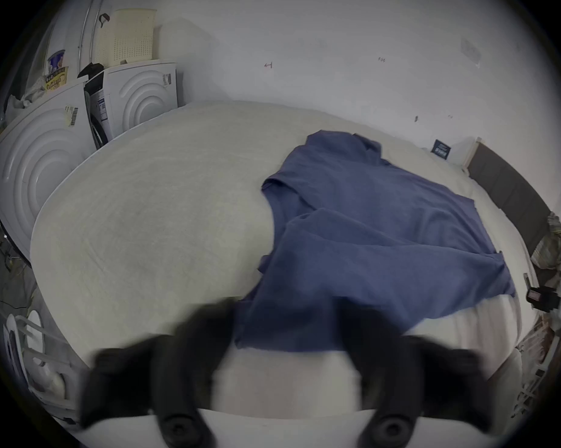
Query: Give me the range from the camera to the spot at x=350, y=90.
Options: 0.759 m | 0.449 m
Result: 0.759 m
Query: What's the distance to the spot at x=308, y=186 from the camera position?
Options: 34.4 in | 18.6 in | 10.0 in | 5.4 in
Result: 10.0 in
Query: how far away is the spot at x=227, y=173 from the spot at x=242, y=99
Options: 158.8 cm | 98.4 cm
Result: 98.4 cm
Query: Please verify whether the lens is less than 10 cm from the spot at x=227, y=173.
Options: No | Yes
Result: No
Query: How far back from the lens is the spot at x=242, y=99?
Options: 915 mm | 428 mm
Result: 915 mm
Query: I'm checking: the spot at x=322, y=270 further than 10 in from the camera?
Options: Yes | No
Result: No
